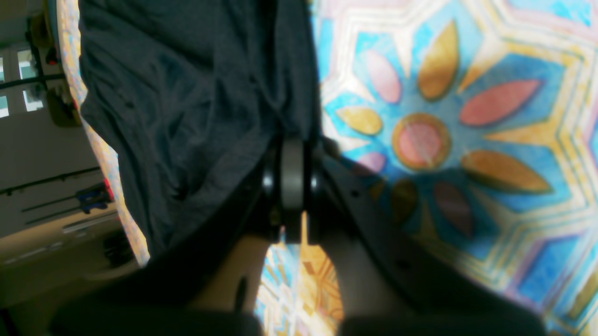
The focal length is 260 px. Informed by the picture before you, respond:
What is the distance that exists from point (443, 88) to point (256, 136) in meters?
0.077

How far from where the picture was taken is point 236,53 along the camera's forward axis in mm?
111

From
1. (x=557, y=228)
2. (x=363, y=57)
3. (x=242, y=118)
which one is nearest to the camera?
(x=557, y=228)

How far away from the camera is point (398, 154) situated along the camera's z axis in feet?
0.276

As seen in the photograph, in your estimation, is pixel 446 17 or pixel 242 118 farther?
pixel 242 118

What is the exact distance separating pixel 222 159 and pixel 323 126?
6.7 cm

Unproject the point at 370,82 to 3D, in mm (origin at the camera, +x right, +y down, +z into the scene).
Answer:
(23, -28, 84)

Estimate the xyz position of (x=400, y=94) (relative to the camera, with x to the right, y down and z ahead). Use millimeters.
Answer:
(31, -23, 78)

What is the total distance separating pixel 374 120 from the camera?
0.087 m

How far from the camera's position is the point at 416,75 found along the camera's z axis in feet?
0.241

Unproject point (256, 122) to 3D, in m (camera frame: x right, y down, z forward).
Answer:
(-0.019, -0.021, 0.116)

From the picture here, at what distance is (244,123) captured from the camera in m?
0.123

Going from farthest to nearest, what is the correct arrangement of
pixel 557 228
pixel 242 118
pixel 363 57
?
pixel 242 118 > pixel 363 57 > pixel 557 228

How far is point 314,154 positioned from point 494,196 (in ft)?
0.177

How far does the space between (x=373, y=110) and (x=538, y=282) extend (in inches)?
2.56

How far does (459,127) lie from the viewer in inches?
2.72

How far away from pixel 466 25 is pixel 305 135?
0.058m

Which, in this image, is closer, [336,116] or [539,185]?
[539,185]

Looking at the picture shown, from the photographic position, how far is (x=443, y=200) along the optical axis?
77 millimetres

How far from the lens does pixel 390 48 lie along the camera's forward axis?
0.077 m

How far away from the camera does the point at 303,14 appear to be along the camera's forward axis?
94mm
